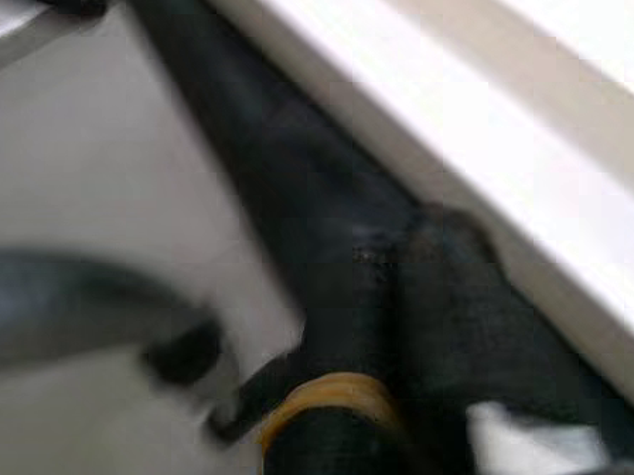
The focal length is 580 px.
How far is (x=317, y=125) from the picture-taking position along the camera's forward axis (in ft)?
0.53

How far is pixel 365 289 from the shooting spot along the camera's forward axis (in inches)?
3.02

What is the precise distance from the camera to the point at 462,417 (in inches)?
2.56

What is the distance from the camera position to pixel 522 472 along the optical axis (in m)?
0.06

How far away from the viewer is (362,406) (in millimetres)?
66

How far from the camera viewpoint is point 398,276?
78 millimetres

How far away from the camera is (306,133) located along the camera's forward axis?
16.1 centimetres

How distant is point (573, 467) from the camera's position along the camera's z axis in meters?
0.06

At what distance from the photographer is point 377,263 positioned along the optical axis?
0.08 m
